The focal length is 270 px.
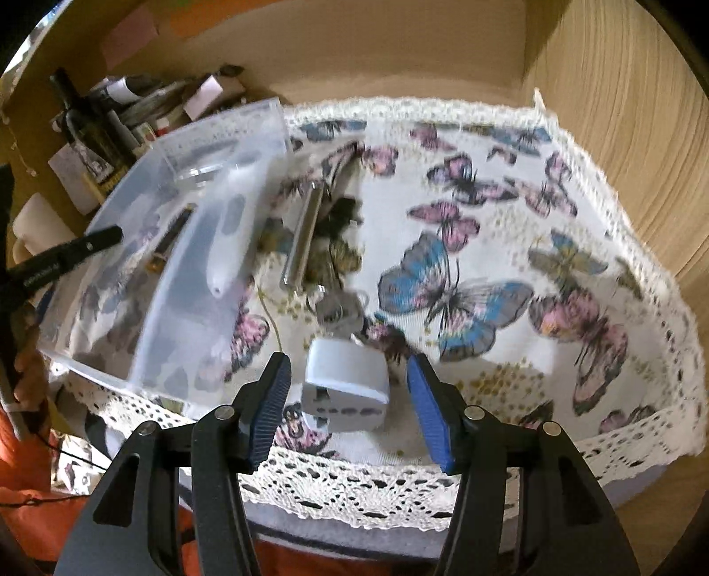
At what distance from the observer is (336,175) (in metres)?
0.235

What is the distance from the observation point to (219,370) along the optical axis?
0.502 ft

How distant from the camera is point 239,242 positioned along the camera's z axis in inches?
7.23

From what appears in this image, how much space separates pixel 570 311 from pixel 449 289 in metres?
0.086

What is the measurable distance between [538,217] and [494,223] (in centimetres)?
4.7

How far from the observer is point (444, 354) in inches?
5.42

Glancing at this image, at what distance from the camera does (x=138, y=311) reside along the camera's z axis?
0.617ft

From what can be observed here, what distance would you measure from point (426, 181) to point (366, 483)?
22.4cm

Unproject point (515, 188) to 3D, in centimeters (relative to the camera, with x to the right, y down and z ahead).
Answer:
(15.0, -9.4, 19.9)

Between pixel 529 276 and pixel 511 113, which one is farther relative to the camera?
pixel 511 113

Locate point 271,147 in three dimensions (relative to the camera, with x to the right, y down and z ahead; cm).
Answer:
(-6.9, -13.2, 21.5)

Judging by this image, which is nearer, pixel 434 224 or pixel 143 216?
pixel 434 224

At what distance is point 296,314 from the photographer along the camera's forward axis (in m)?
0.165

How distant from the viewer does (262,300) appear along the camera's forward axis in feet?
0.568

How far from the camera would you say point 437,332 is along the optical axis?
0.146 m

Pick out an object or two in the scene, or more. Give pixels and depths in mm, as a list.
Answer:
- bin [186, 284]: 121 mm
- white plug adapter [346, 381]: 103 mm
- metal cylinder [304, 239]: 185 mm

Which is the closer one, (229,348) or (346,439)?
(346,439)

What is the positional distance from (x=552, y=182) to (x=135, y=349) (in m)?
0.407
